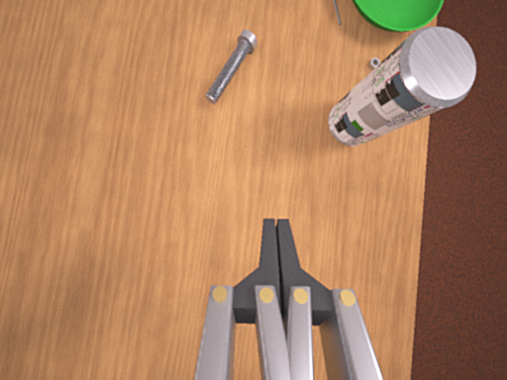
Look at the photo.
Still short of the bolt after the jaws advance 4.5 inches straight ahead?
1: Yes
2: No

1

Determine whether the driver bit is within 6 inches of the end-effector fingertips.
1: No
2: Yes

1

which one closer to gripper, the nut or the can?
1: the can
2: the nut

1

In the direction the gripper is pointing, how far off is pixel 283,200?
1: 3.3 inches
2: 4.8 inches

2

